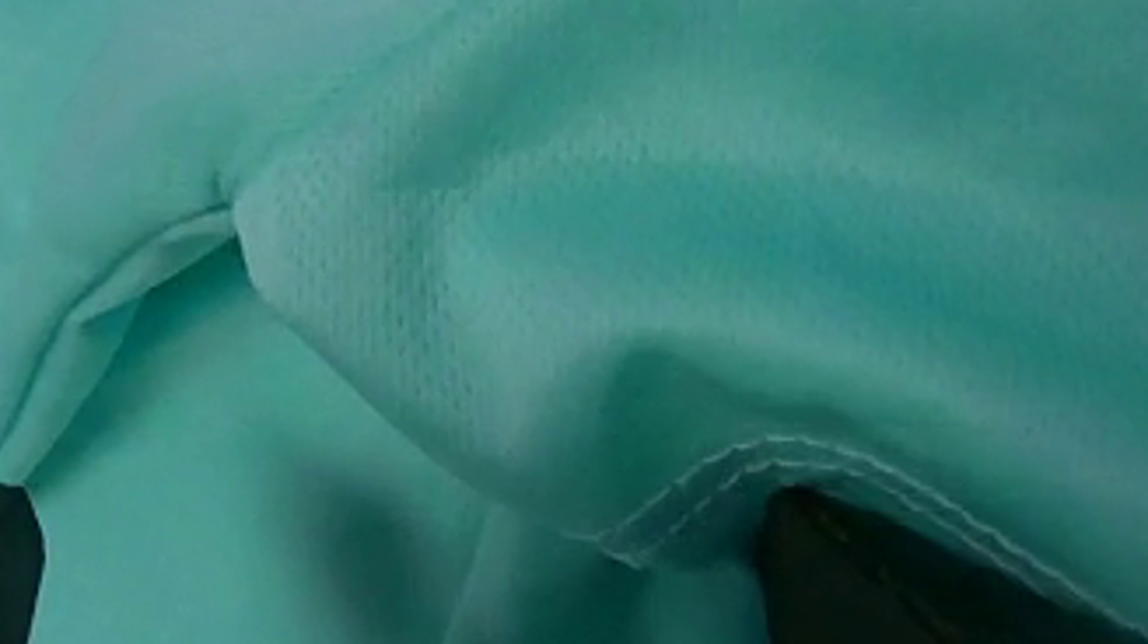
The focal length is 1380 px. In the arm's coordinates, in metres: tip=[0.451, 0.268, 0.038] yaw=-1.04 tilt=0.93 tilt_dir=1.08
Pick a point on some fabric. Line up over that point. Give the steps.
Fabric: pixel (547, 36)
Where the gripper would land: (479, 491)
Offset right in the picture ≈ 0.017 m
Offset up in the picture ≈ 0.050 m
Picture right, in the arm's axes = (cos(yaw), sin(yaw)) = (cos(-1.04), sin(-1.04)) = (0.506, -0.862)
Picture up, in the arm's axes = (-sin(yaw), cos(yaw)) = (0.862, 0.506)
Move = offset right × picture right + offset up × picture up = 0.017 × (0.506, -0.862) + 0.050 × (0.862, 0.506) = (0.052, 0.011) m
Goal = tip + move = (0.451, 0.268) + (0.052, 0.011) = (0.503, 0.279) m
Distance to move = √(0.052² + 0.011²) = 0.053 m
Already lined up (within 0.02 m)? 0.053 ≥ 0.02, so no
